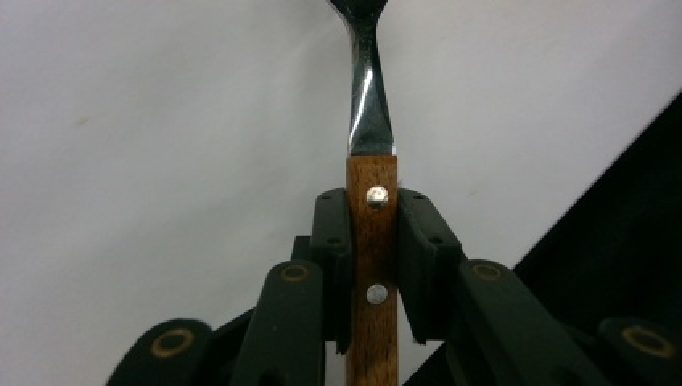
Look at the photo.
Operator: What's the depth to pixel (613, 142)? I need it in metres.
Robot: 0.15m.
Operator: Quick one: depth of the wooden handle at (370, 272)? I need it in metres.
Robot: 0.08m.
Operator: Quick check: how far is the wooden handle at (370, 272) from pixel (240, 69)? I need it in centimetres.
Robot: 9cm.
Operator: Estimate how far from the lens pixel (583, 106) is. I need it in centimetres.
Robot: 15cm.
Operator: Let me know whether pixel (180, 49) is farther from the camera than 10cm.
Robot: Yep.
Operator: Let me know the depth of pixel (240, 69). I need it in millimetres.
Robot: 128mm.
